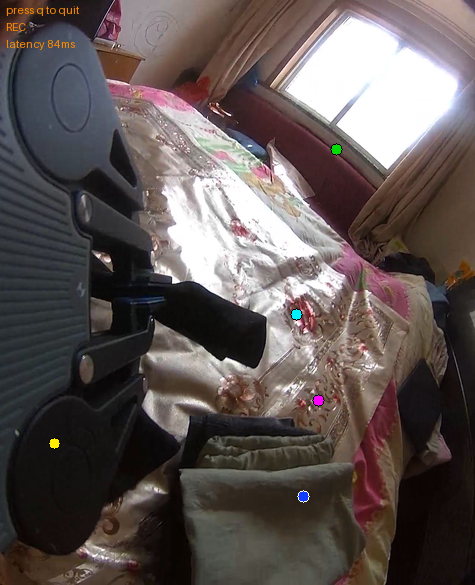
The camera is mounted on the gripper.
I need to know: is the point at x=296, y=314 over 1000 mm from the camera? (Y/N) N
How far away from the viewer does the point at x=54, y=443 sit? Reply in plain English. Roughly 42 mm from the viewpoint.
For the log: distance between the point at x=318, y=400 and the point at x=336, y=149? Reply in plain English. Best guess: 2038 mm.
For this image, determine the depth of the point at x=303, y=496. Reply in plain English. Somewhere near 214 mm.
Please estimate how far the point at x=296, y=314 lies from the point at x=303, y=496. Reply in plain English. Close to 398 mm.
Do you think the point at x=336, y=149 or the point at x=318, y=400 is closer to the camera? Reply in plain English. The nearer one is the point at x=318, y=400.
